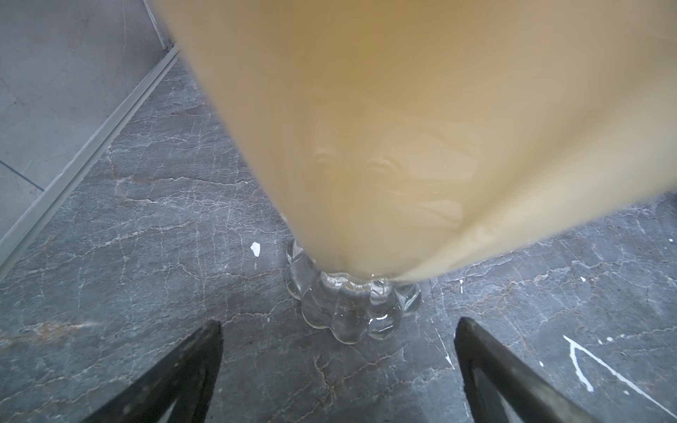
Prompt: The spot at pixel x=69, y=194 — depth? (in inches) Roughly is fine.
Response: It's 7 inches away.

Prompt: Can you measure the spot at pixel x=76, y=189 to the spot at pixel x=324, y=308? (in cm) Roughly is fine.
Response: Estimated: 21 centimetres.

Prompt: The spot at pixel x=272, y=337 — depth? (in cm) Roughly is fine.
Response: I'd say 14 centimetres.

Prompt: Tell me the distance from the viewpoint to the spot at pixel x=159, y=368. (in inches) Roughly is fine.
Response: Looks like 3 inches.

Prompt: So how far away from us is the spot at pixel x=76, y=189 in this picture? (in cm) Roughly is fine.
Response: 19 centimetres, roughly.

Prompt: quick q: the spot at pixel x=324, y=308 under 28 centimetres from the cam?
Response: Yes.

